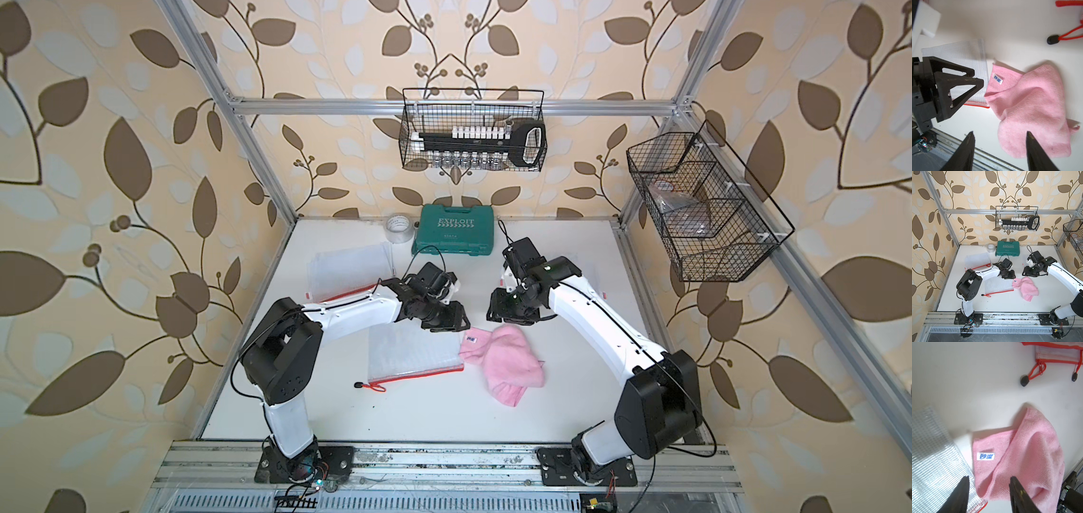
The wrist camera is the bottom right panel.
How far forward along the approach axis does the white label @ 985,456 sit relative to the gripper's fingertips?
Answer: 0.053m
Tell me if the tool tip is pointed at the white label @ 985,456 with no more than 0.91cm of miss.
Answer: no
